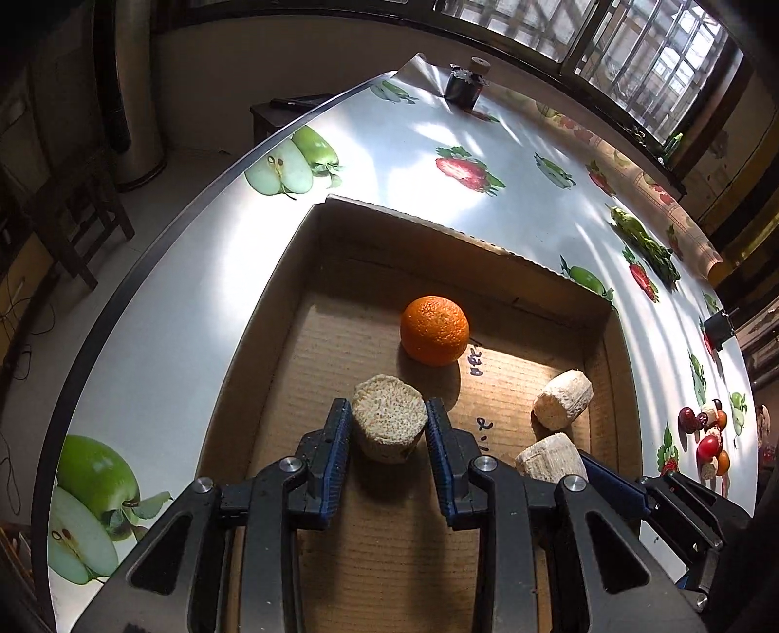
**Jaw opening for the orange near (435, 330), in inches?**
1.3 inches

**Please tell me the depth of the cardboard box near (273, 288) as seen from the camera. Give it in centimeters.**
It's roughly 11.7 centimeters from the lens.

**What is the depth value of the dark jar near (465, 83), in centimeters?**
34.9 centimeters or so.

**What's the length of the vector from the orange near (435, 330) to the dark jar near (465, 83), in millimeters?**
I'd say 462 millimeters.

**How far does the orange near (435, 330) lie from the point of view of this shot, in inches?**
It's 5.2 inches away.

